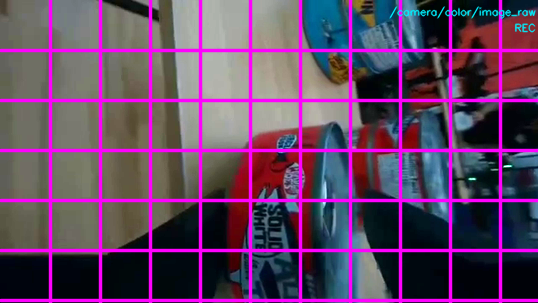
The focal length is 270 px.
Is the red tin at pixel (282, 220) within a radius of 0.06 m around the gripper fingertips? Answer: Yes
